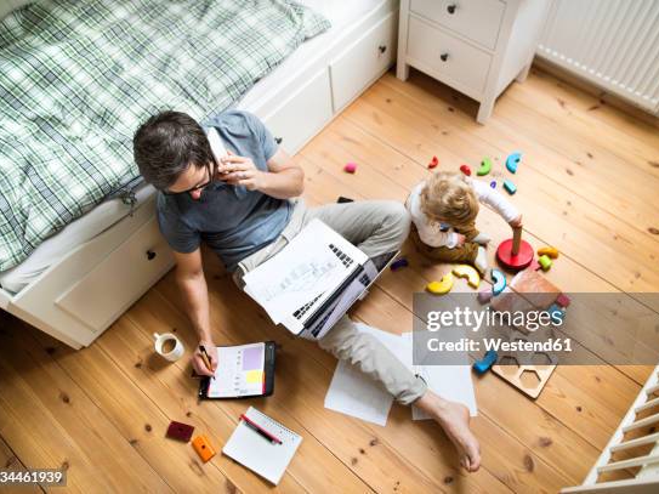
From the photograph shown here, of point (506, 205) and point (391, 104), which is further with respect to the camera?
point (391, 104)

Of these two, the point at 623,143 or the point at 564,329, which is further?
the point at 623,143

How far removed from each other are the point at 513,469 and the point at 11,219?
148 cm

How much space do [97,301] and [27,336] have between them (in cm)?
37

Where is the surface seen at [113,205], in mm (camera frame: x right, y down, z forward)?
(-598, -115, 1340)

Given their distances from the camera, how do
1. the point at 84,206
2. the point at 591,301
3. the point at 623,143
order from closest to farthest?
the point at 84,206, the point at 591,301, the point at 623,143

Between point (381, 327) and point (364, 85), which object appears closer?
point (381, 327)

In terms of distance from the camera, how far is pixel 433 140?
1905mm

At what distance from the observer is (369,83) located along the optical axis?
2.07 meters

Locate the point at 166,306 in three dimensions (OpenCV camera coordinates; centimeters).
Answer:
(-56, 20, 165)

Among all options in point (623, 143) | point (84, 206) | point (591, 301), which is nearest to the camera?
point (84, 206)

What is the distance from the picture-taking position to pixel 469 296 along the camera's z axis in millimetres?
1574

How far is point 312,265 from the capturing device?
4.52ft

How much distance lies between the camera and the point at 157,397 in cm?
150

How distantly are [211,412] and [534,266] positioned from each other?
3.80 ft

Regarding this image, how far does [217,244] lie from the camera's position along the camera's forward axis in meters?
1.42

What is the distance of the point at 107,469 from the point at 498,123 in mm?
1844

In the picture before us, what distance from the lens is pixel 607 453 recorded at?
122 cm

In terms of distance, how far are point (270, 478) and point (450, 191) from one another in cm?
95

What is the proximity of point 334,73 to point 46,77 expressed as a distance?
0.94 metres

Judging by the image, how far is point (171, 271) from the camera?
1720 mm

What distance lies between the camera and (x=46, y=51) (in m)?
1.42

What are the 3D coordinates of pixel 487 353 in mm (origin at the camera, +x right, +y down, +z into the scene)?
(493, 333, 1468)
